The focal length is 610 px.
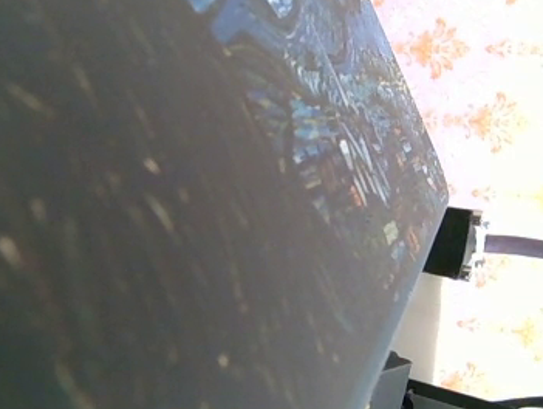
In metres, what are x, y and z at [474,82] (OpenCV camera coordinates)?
(0.200, -0.121, 0.640)

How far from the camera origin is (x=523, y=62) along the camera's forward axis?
2.063 feet

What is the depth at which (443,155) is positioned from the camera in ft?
2.15

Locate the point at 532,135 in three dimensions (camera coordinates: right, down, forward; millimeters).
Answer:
(254, -68, 637)

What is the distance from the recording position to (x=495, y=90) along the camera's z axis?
2.092ft

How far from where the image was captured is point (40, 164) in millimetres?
52

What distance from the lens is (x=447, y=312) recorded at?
2.231 feet

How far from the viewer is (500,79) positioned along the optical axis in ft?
2.08

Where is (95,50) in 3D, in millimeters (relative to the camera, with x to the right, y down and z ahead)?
(-18, -16, 60)

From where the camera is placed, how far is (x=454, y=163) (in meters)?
0.66

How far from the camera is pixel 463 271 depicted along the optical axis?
208 millimetres

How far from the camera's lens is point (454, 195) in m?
0.66
